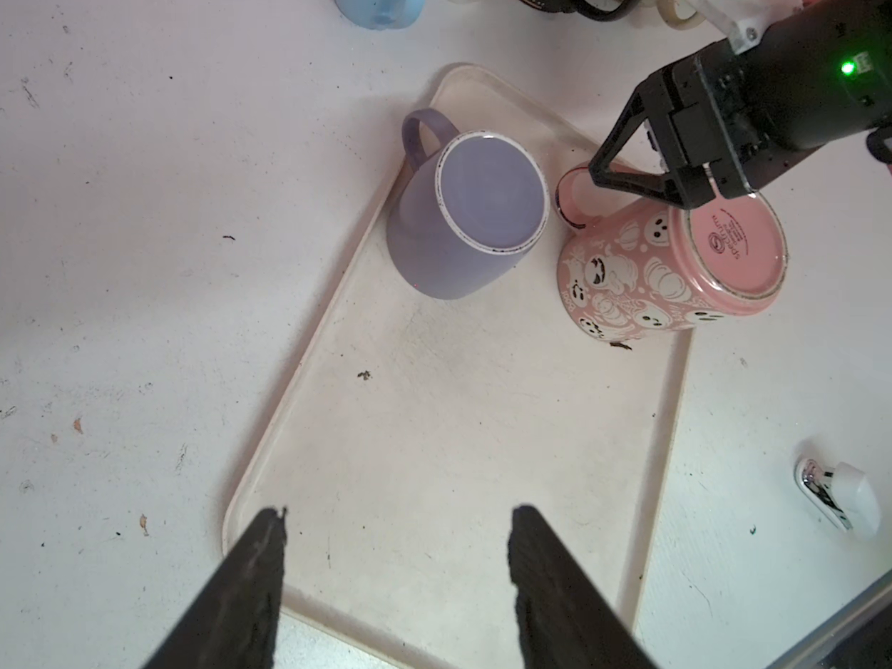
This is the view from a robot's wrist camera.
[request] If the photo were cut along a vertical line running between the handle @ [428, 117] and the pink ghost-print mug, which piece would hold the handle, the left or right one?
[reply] left
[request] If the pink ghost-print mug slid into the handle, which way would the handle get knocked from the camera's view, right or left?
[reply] left
